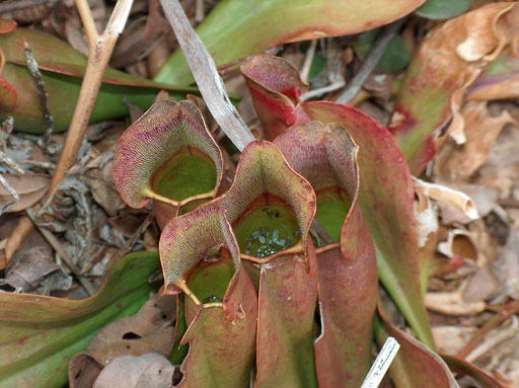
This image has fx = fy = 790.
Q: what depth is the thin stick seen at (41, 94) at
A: 0.416 m
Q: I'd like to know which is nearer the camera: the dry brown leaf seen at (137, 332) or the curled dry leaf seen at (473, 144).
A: The dry brown leaf
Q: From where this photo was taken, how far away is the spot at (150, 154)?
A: 0.377 m
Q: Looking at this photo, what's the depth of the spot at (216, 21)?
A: 0.453 m
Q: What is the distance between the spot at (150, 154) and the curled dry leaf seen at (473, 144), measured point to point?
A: 0.222 m
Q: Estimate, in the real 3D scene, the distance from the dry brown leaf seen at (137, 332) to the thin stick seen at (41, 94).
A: 0.136 m
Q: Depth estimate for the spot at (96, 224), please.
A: 0.441 m
